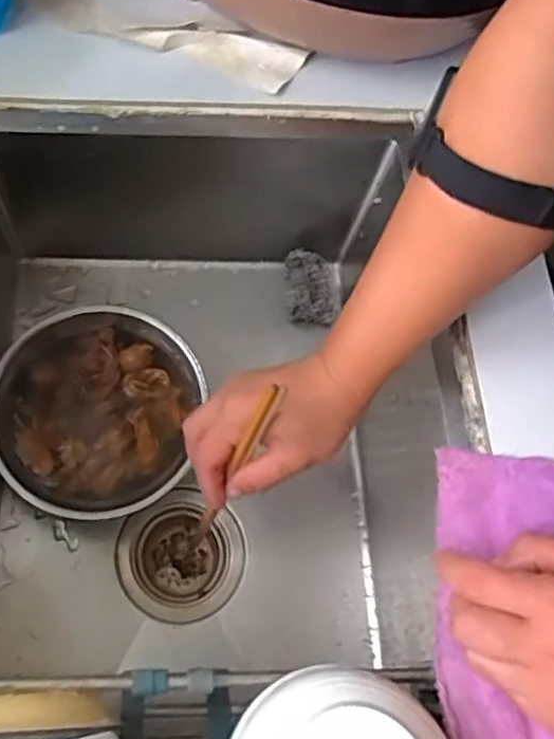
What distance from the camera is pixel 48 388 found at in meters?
0.61

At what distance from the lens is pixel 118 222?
25.68 inches

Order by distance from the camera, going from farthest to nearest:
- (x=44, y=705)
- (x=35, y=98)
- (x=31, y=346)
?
(x=31, y=346) > (x=35, y=98) > (x=44, y=705)

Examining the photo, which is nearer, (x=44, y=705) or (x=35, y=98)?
(x=44, y=705)

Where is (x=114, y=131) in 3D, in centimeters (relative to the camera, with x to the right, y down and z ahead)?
(-13.6, -20.1, 54.9)

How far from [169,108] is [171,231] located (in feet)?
0.46

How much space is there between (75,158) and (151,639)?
407 mm

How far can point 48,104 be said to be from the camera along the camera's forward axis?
21.52 inches

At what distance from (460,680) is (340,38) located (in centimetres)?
45.9

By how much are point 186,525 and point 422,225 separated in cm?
38.4

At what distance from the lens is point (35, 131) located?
539 mm

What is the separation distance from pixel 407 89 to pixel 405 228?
0.741 feet

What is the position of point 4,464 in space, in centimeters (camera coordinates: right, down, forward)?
(-22.5, 7.3, 55.9)

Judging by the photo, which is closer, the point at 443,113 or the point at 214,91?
the point at 443,113

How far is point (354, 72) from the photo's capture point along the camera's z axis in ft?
1.94

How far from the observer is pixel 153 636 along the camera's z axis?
587mm

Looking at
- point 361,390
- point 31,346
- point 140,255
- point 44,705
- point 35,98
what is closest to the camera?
point 44,705

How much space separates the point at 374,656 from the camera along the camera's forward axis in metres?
0.60

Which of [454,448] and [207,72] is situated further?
[207,72]

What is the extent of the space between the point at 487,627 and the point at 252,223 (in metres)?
0.42

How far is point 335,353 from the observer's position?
1.535 feet

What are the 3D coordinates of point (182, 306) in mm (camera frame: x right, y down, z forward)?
(-100, -71, 700)

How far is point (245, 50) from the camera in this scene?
1.906ft
